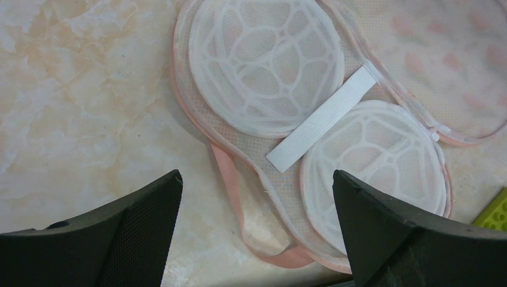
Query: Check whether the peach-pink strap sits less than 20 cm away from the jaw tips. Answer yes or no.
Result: Yes.
